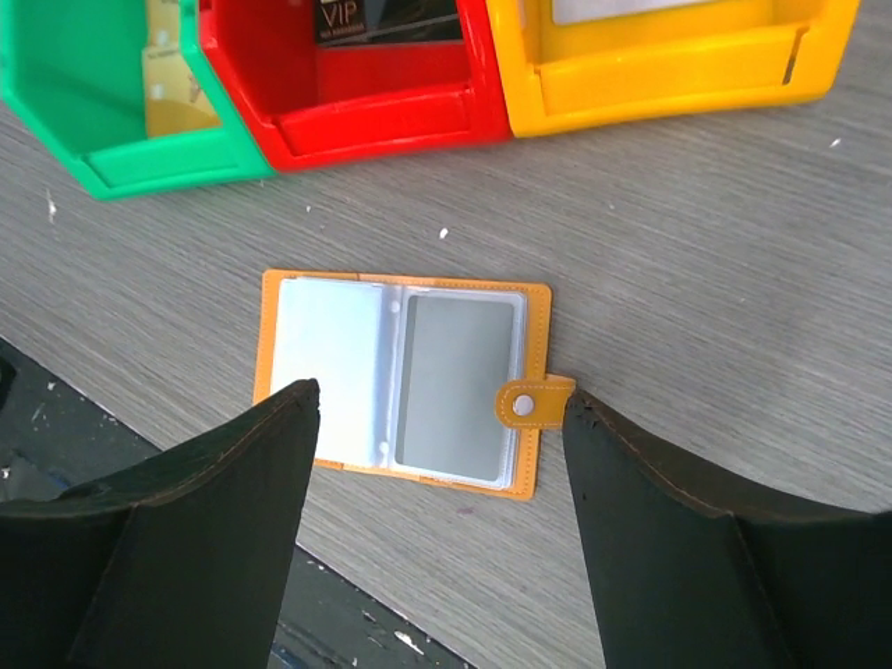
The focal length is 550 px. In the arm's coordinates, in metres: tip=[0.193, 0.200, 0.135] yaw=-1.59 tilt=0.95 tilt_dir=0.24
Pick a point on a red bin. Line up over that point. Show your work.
Red bin: at (248, 38)
Spot straight below the gripper: (512, 382)
Gap right in the image ≈ -0.112 m
Gap up in the image ≈ 0.151 m
Image right, in the arm's axes = (cos(yaw), sin(yaw)) = (cos(-1.59), sin(-1.59)) = (-0.019, -1.000)
Image up, in the arm's axes = (-sin(yaw), cos(yaw)) = (1.000, -0.019)
Move = gap right · image right + gap up · image up = -0.112 · (-0.019, -1.000) + 0.151 · (1.000, -0.019) = (0.153, 0.109) m
New position = tip + move = (0.193, 0.200) + (0.153, 0.109) = (0.346, 0.309) m
Distance to move = √(0.153² + 0.109²) = 0.188 m
Lined up already (within 0.02 m)? 0.188 ≥ 0.02, so no
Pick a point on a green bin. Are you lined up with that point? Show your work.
Green bin: at (73, 52)
Spot straight below the gripper: (512, 382)
Gap right in the image ≈ -0.233 m
Gap up in the image ≈ 0.171 m
Image right, in the arm's axes = (cos(yaw), sin(yaw)) = (cos(-1.59), sin(-1.59)) = (-0.019, -1.000)
Image up, in the arm's axes = (-sin(yaw), cos(yaw)) = (1.000, -0.019)
Move = gap right · image right + gap up · image up = -0.233 · (-0.019, -1.000) + 0.171 · (1.000, -0.019) = (0.175, 0.230) m
New position = tip + move = (0.193, 0.200) + (0.175, 0.230) = (0.368, 0.430) m
Distance to move = √(0.175² + 0.230²) = 0.289 m
Lined up (within 0.02 m)? 0.289 ≥ 0.02, so no
